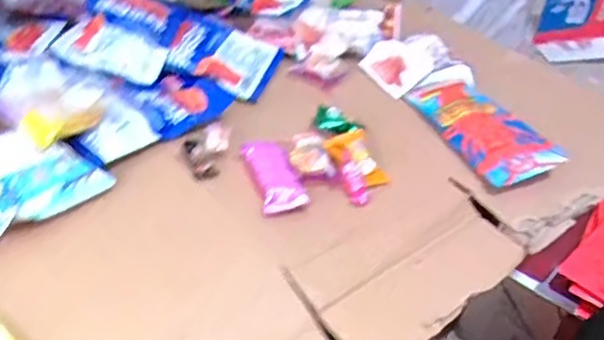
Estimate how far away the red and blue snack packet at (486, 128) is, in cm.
69.0
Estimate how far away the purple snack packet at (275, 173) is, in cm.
59.0
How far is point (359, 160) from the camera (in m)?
0.61
